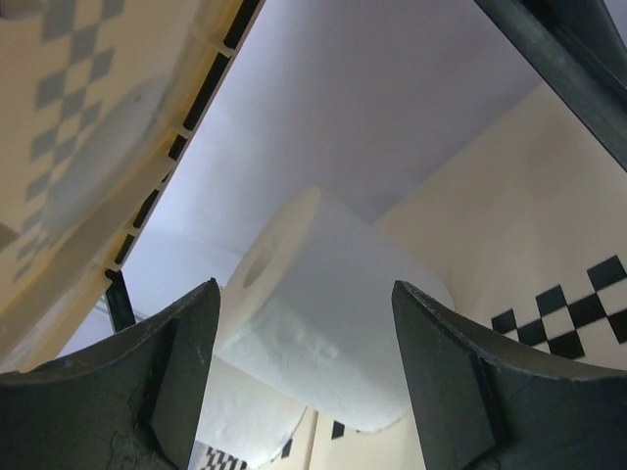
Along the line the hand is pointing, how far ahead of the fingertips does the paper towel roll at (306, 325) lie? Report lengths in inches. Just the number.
0.2

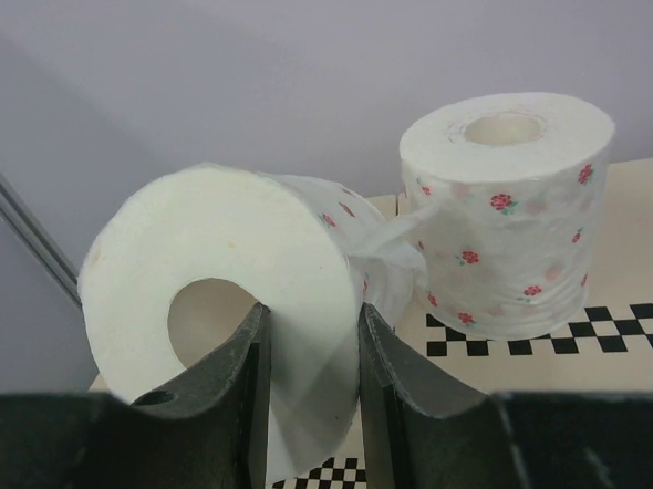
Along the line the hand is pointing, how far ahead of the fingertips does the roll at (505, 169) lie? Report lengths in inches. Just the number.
3.2

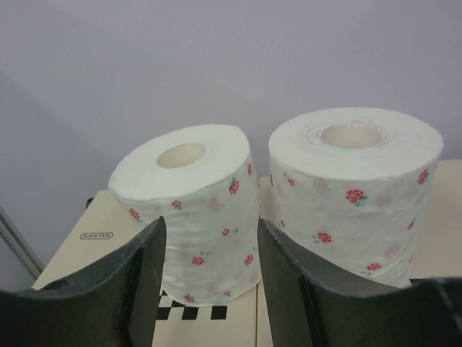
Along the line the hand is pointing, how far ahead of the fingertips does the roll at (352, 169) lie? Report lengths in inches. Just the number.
1.4

